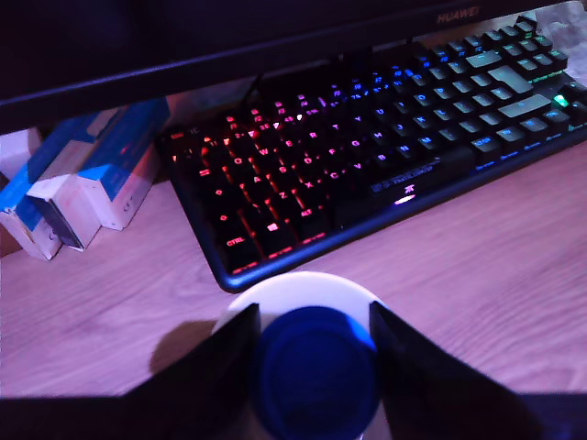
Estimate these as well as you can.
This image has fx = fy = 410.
For the spot at pixel (510, 348) and the spot at pixel (239, 367), which is farther from the camera?

spot at pixel (510, 348)

Can you tell me whether the spot at pixel (423, 138) or the spot at pixel (52, 87) is closer to the camera?

spot at pixel (52, 87)

For the capsule at (315, 370) and the spot at pixel (332, 158), whose distance to the camera is larger?

spot at pixel (332, 158)

